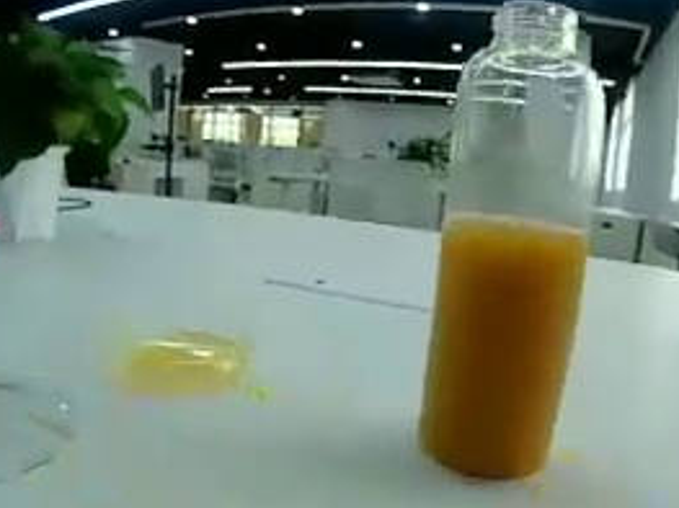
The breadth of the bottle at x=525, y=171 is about 2.4 inches.
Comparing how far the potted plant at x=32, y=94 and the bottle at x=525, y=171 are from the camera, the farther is the potted plant.
